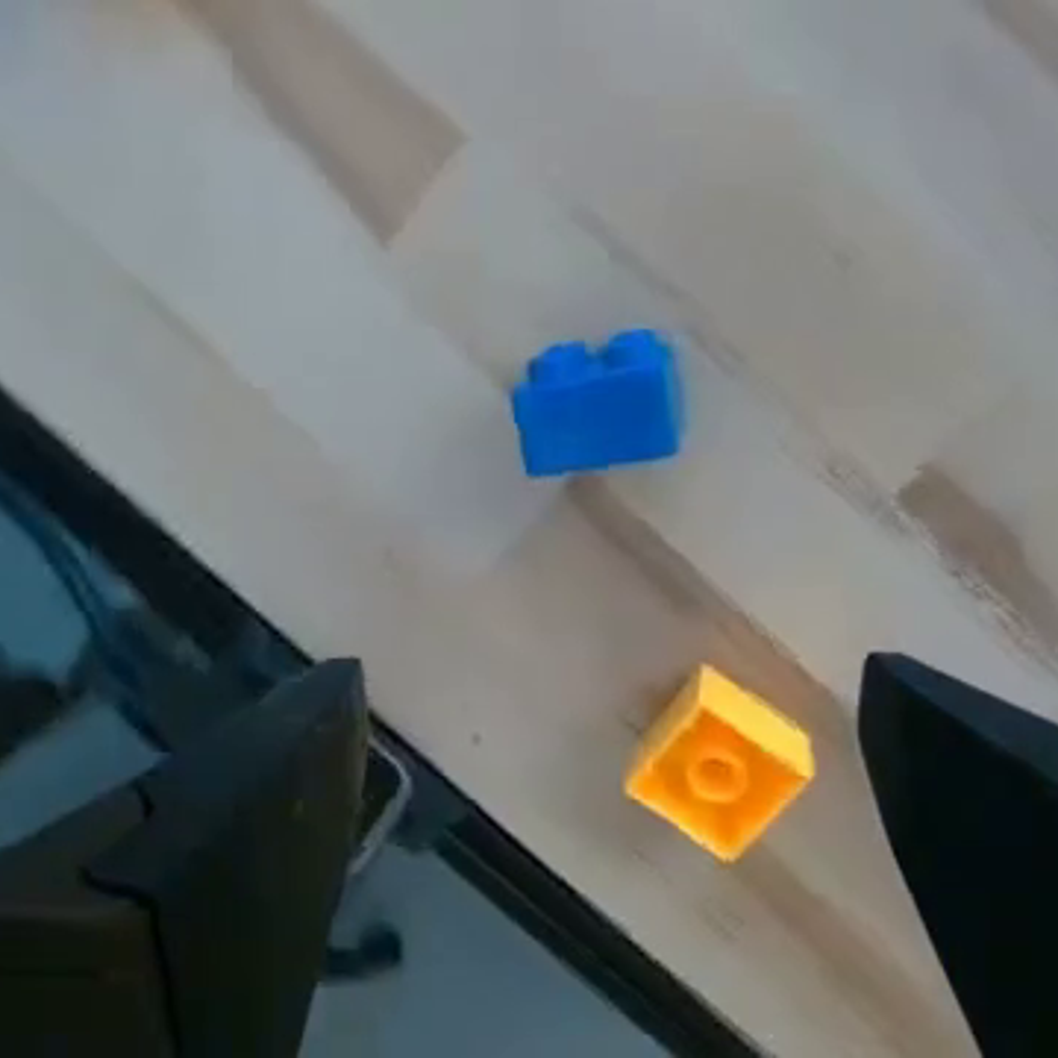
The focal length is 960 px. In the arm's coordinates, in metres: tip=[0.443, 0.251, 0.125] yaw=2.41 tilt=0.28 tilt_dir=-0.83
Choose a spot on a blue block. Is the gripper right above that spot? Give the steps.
Blue block: at (603, 404)
Where the gripper would land: (722, 446)
Gap right in the picture: about -0.022 m
Gap up in the picture: about 0.015 m
Picture right, in the arm's axes = (cos(yaw), sin(yaw)) = (cos(2.41), sin(2.41)) = (-0.744, 0.668)
Picture up, in the arm's axes = (-sin(yaw), cos(yaw)) = (-0.668, -0.744)
Move = gap right * picture right + gap up * picture up = -0.022 * (-0.744, 0.668) + 0.015 * (-0.668, -0.744) = (0.006, -0.026) m
Target = tip + move = (0.443, 0.251) + (0.006, -0.026) = (0.449, 0.225) m
Length of the move = sqrt(0.006^2 + (-0.026)^2) = 0.027 m
Lined up (within 0.02 m)? 0.027 >= 0.02, so no
